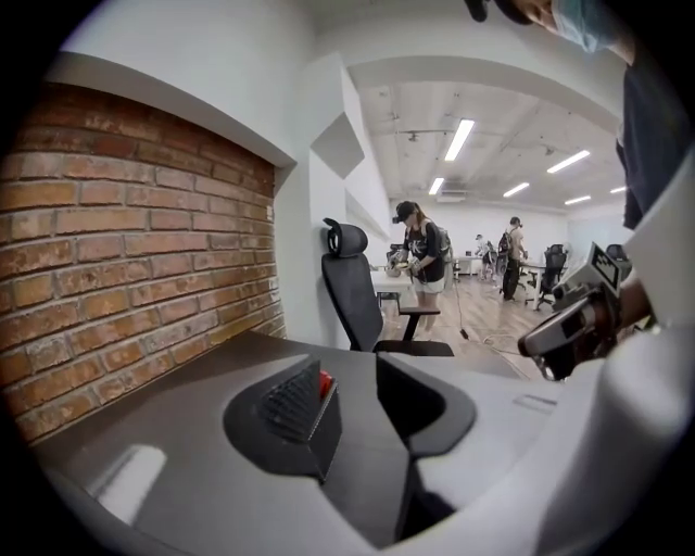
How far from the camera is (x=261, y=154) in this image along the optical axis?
0.490m

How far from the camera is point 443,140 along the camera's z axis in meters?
2.379

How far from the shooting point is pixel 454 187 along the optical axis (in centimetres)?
415.0

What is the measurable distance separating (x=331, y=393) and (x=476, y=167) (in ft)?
17.713

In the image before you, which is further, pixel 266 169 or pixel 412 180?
pixel 412 180

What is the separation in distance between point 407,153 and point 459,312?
10.915 feet

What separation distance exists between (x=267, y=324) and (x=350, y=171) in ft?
3.155

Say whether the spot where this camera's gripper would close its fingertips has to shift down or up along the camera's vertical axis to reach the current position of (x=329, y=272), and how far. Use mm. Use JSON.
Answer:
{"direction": "up", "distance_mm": 63}

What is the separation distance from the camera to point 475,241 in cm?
431.3

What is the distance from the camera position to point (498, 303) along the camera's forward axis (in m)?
2.470

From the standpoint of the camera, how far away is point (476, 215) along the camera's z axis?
165.06 inches

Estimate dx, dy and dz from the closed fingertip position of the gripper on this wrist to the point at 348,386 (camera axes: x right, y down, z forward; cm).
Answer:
(-1.4, 17.5, 18.7)

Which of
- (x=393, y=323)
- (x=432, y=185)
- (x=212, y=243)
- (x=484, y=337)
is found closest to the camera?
(x=212, y=243)

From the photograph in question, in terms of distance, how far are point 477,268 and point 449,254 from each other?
14.505ft

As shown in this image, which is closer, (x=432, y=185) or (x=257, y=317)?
(x=257, y=317)

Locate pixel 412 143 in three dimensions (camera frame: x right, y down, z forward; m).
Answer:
(1.200, -2.579, 2.582)

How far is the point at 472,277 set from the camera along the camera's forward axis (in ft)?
15.134

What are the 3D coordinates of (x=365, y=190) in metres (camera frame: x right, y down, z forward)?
(0.169, -0.985, 1.771)

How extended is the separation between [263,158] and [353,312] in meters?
0.705

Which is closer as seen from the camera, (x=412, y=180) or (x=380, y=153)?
(x=380, y=153)

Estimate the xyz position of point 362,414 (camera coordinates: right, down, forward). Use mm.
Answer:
(19, 237, 227)

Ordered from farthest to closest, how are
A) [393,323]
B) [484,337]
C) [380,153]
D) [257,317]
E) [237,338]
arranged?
[380,153] → [393,323] → [484,337] → [257,317] → [237,338]

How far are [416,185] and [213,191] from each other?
5263mm

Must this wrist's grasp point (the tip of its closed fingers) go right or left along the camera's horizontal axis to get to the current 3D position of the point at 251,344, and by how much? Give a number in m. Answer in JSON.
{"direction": "left", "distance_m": 0.316}

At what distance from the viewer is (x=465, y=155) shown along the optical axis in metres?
2.781

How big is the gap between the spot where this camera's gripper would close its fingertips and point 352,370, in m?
0.287

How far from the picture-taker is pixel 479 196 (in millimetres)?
4043
